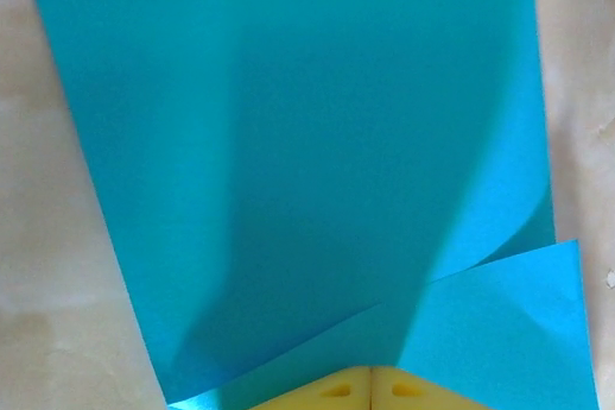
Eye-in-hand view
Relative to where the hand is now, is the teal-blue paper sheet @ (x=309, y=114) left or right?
It's left for the teal-blue paper sheet @ (x=309, y=114).
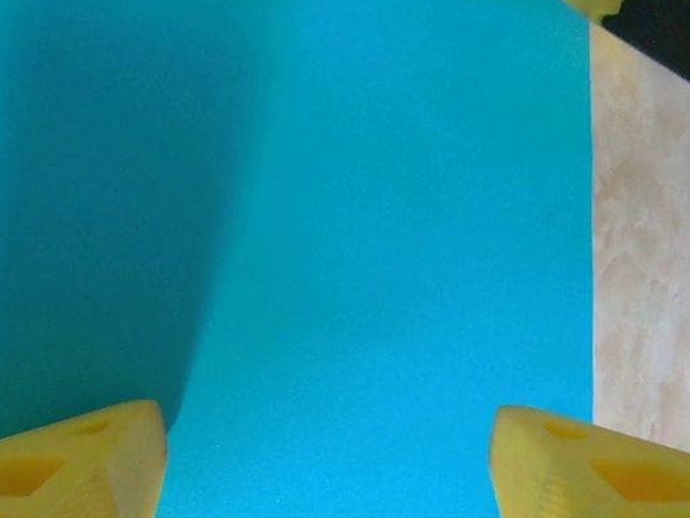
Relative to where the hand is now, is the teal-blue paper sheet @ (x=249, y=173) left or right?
It's left for the teal-blue paper sheet @ (x=249, y=173).
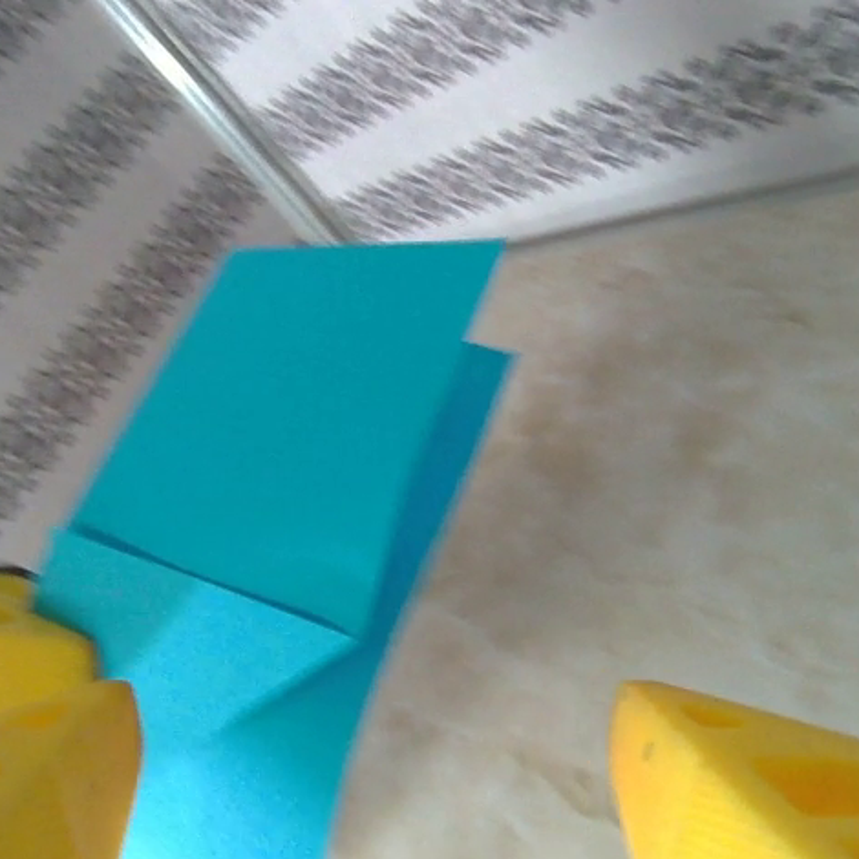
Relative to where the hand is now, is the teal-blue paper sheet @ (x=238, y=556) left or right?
It's left for the teal-blue paper sheet @ (x=238, y=556).
